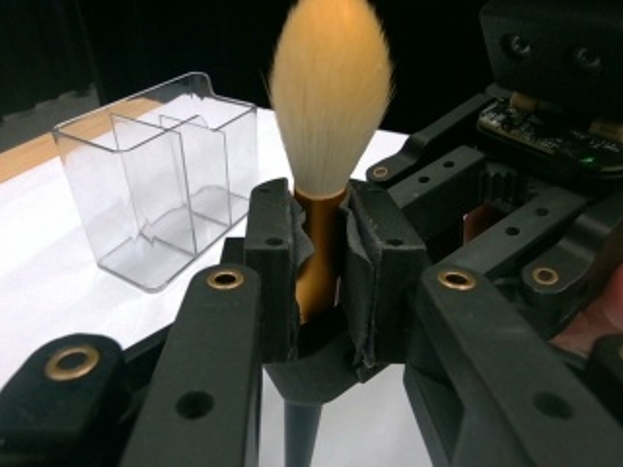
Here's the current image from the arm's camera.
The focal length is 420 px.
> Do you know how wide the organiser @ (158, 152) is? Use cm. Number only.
12.9
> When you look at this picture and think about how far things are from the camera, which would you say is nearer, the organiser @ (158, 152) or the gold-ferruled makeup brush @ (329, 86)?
gold-ferruled makeup brush
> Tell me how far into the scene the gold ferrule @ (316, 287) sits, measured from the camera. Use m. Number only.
0.100
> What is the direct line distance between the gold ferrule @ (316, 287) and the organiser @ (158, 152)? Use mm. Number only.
166
